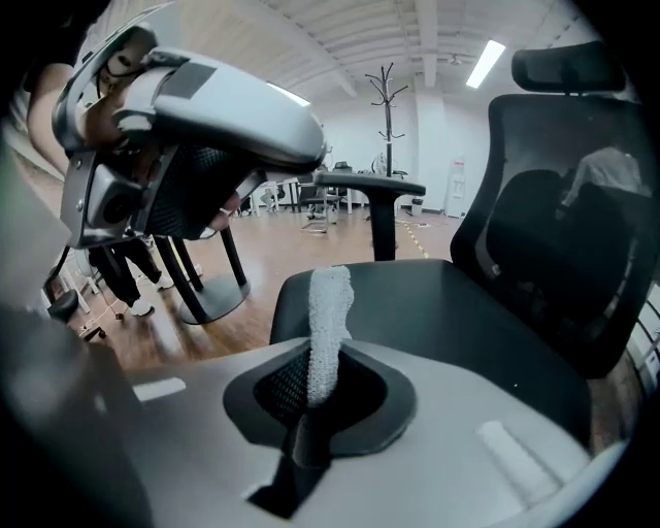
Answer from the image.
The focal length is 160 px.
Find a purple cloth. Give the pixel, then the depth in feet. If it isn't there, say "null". null
Hey, which is nearer the camera, point (229, 282) or point (416, 142)? point (229, 282)
The seat at (464, 309) and point (345, 143): which is further from the camera? If it isn't there, say "null". point (345, 143)
Which one is more distant from the lens: point (318, 250) or point (453, 152)? point (453, 152)
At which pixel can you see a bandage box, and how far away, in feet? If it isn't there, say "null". null
